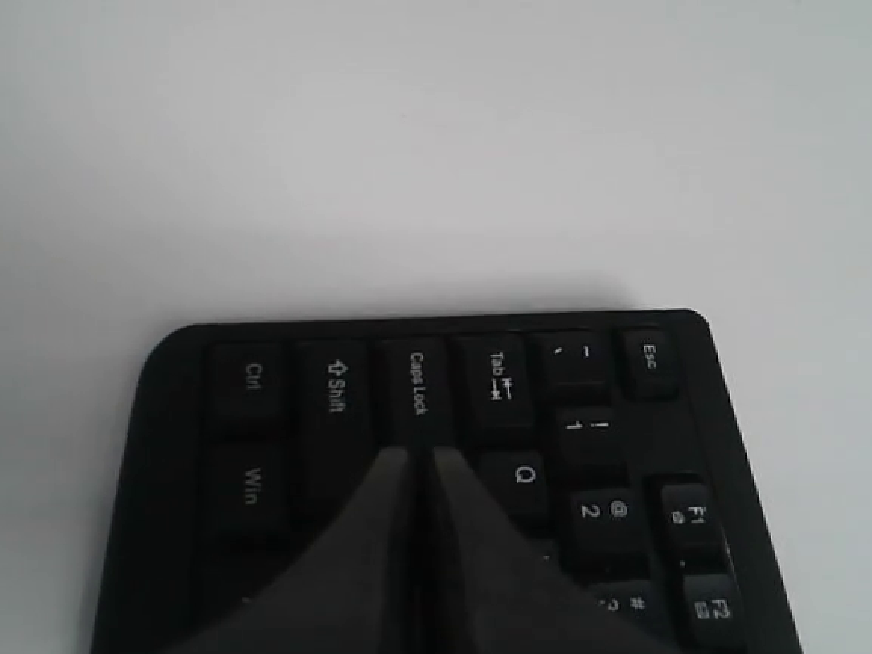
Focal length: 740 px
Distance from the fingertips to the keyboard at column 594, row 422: 2.6 in.
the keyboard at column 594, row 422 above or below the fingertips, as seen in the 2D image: Above.
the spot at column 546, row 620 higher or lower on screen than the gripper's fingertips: Lower.
